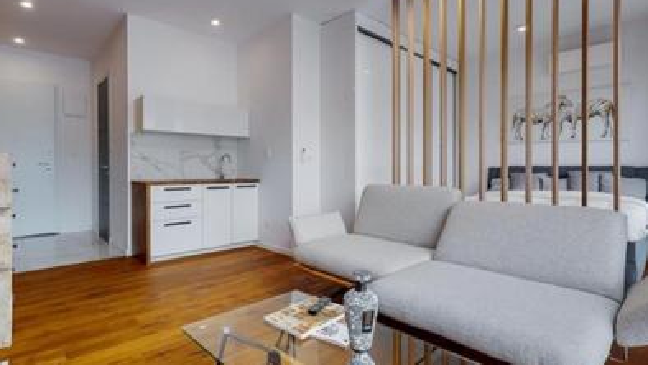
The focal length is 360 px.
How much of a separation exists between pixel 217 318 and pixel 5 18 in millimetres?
4222

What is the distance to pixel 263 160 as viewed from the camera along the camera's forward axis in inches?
165

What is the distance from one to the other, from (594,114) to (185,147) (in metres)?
4.88

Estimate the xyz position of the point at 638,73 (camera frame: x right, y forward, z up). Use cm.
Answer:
(348, 403, 122)

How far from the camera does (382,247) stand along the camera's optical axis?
2.41m

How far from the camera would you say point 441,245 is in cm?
224

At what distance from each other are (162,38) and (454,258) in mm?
3705

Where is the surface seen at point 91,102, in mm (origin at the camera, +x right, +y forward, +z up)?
(-3372, 5011, 1152)

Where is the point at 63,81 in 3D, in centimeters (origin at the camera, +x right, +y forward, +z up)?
(-363, 479, 140)

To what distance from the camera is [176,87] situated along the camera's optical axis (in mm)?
4000

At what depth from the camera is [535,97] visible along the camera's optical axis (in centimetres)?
473

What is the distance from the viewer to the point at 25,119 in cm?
448

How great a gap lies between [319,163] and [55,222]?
3.77 meters

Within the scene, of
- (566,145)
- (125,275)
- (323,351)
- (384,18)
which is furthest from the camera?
(566,145)

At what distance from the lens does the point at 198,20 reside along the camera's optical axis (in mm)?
3778

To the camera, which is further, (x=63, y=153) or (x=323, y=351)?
(x=63, y=153)

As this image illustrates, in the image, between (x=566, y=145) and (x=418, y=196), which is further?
(x=566, y=145)

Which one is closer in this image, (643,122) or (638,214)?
(638,214)

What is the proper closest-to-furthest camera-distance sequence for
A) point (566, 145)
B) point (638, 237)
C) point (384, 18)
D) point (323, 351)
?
point (323, 351) < point (638, 237) < point (384, 18) < point (566, 145)

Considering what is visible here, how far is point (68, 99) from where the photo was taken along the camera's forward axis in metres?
4.81

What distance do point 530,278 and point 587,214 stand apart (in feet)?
1.44

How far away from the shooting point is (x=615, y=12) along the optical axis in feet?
6.34

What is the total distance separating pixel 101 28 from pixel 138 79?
0.89m
